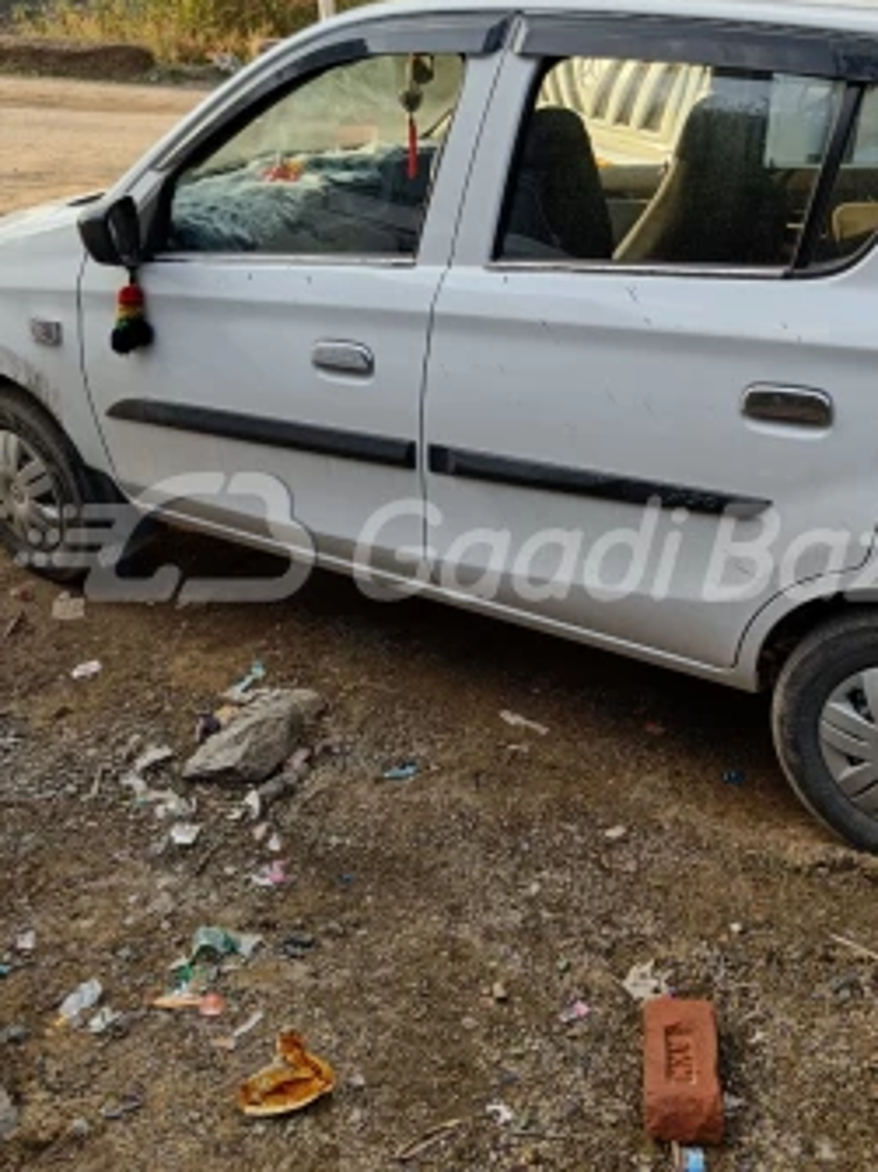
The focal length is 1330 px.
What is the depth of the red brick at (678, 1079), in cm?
230.3
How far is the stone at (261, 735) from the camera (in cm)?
327.5
